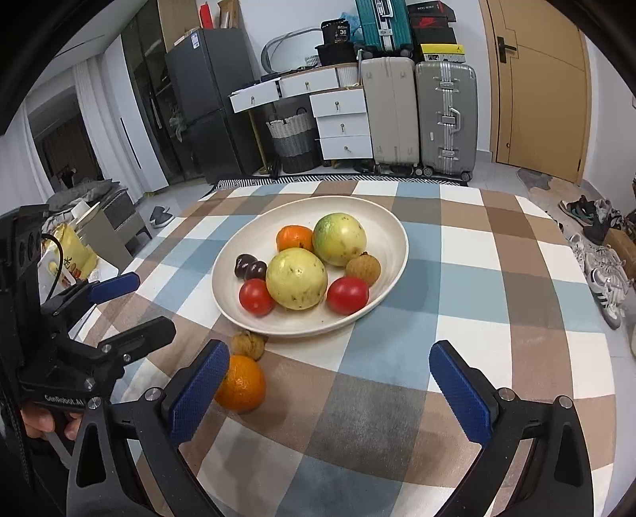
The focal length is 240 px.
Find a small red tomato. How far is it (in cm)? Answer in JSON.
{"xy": [254, 298], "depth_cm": 21.6}
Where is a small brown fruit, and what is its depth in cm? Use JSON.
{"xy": [365, 266], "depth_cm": 21.7}
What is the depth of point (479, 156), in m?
1.897
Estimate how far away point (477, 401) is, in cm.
6.2
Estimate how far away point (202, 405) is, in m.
0.076
